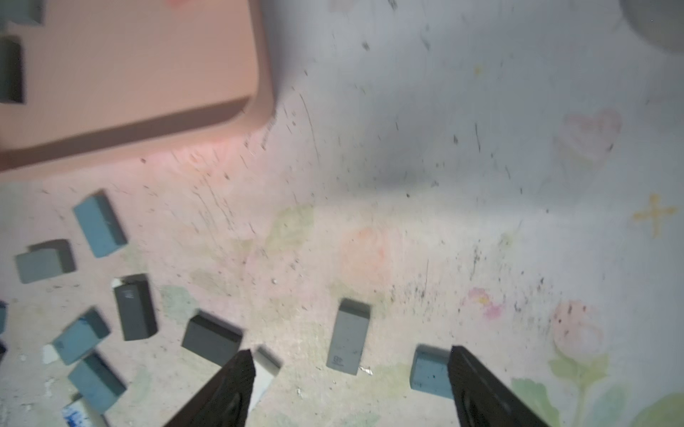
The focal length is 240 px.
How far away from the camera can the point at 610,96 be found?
16.1 cm

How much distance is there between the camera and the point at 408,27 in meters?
0.171

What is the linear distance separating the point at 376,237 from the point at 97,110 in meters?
0.252

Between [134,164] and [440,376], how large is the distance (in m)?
0.293

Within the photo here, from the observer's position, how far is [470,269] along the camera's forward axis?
0.179m

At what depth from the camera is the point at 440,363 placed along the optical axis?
0.590 ft

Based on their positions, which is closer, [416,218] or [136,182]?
[416,218]

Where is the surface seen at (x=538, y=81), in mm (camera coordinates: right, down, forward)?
(134, -89, 165)

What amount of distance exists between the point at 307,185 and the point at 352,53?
96 mm

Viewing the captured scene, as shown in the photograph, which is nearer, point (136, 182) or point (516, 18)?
point (516, 18)

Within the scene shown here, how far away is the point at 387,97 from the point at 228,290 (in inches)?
7.53

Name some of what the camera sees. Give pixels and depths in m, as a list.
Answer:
- blue eraser (431, 373): 0.181 m
- grey eraser (347, 338): 0.185 m

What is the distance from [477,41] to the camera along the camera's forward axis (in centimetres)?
16.7

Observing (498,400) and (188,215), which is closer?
(498,400)

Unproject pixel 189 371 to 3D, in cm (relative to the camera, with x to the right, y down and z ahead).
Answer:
(-13.6, 12.4, 21.1)

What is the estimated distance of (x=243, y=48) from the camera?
184mm

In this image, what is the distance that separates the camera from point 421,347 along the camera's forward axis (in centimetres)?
18.7

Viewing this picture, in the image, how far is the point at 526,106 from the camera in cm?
16.7
